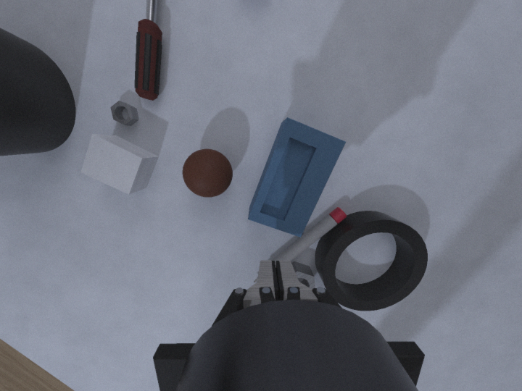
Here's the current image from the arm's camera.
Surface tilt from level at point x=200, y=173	9°
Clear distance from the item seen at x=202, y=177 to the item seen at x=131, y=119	6 cm
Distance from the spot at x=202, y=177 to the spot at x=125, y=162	7 cm
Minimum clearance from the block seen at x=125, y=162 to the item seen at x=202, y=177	3 cm
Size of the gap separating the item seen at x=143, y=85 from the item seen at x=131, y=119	1 cm
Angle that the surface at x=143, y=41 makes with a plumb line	82°
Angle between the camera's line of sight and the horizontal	75°
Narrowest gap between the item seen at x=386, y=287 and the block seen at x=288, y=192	3 cm
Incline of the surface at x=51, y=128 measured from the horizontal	87°
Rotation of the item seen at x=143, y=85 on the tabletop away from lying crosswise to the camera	78°
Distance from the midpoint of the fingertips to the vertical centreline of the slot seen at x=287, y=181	6 cm
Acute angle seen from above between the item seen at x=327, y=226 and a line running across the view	43°
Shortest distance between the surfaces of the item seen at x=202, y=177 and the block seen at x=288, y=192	2 cm
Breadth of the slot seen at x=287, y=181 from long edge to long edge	2 cm
